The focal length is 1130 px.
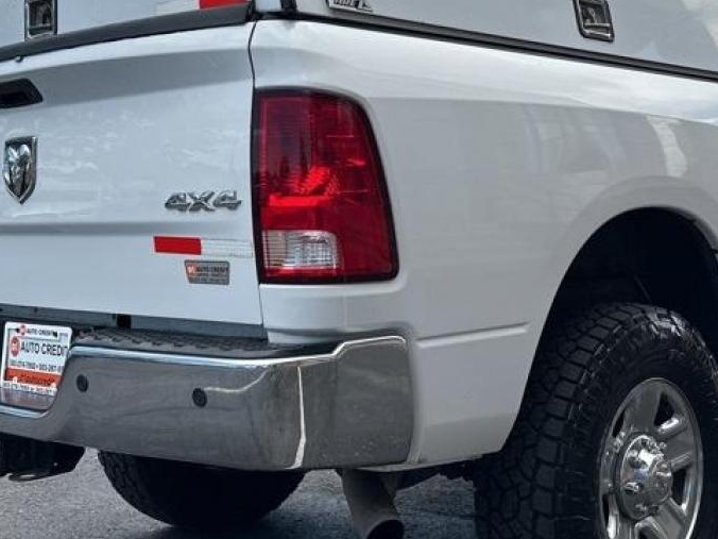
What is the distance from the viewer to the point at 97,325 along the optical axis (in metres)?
2.86

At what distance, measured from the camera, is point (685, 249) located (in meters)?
3.40

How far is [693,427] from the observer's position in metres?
3.11

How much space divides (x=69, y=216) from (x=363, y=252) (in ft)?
2.96

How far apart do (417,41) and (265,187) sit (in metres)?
0.52

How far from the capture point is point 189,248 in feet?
8.33

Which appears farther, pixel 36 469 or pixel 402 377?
pixel 36 469

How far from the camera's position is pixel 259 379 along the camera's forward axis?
226 centimetres

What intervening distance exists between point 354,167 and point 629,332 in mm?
947

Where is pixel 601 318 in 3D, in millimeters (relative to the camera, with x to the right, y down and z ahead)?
(626, 127, 2887)

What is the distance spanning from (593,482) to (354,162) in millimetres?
1012

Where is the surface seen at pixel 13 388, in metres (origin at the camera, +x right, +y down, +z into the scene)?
(-0.89, 0.30, 3.08)

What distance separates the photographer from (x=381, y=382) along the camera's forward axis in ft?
7.78

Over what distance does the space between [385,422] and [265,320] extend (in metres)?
0.33

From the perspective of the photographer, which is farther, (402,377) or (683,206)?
(683,206)

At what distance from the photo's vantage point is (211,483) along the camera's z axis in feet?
13.5

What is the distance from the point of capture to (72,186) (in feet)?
9.37

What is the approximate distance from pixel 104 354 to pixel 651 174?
4.84 feet

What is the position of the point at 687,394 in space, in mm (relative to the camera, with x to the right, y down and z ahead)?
(902, 346, 3063)

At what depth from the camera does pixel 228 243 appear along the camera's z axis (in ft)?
8.01
